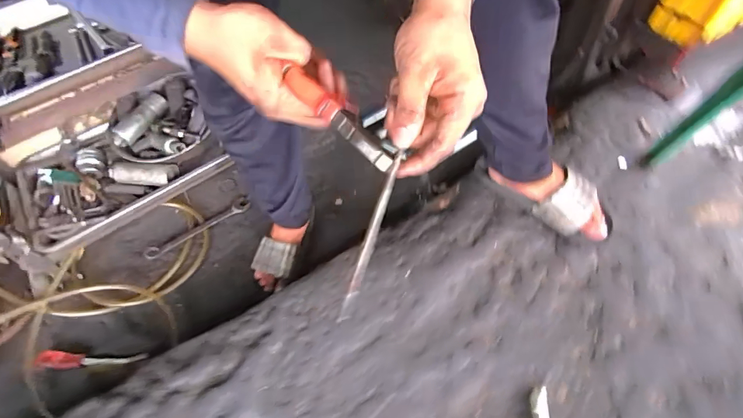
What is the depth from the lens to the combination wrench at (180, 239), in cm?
98.1
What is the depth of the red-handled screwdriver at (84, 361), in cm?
81.0
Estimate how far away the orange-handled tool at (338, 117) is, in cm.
31.9
